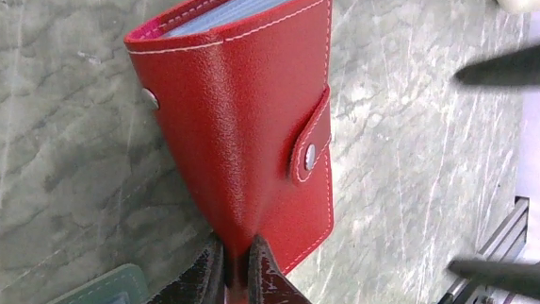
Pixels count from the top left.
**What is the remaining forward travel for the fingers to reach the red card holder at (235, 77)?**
14mm.

